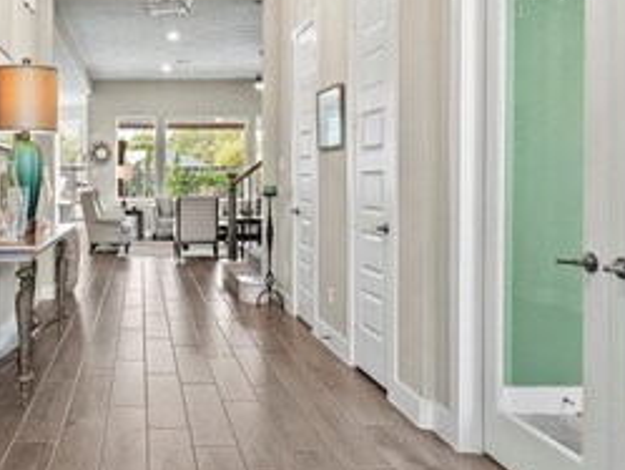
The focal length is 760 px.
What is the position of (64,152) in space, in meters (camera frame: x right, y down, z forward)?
(-4.65, -1.55, 13.54)

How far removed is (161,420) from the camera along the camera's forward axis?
11.2ft

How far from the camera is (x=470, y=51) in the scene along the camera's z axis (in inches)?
124

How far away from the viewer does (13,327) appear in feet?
15.4

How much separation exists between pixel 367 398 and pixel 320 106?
2.10 meters

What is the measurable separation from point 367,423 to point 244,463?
0.78 metres

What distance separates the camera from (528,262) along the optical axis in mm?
2977

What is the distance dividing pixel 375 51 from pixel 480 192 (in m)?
1.27

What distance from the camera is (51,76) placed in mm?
4017

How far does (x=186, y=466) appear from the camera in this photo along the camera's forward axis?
9.53 feet

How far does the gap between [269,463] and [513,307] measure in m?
1.07

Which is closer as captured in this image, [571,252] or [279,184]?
[571,252]

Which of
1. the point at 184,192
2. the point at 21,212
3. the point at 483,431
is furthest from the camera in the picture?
the point at 184,192

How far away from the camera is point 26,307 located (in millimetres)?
3659

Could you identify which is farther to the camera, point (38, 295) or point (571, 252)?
point (38, 295)

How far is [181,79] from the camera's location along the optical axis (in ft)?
47.1

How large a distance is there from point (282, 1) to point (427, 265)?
3876 mm

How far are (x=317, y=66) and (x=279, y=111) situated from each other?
4.66 feet

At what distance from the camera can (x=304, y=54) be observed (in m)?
5.85

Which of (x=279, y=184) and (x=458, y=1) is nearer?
(x=458, y=1)

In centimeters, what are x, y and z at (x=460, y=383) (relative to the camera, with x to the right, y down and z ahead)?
(54, 57, 325)

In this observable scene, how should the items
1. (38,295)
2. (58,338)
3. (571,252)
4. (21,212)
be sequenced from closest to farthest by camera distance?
(571,252) < (21,212) < (58,338) < (38,295)

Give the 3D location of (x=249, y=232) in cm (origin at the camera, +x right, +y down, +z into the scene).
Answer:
(-97, -5, 1121)
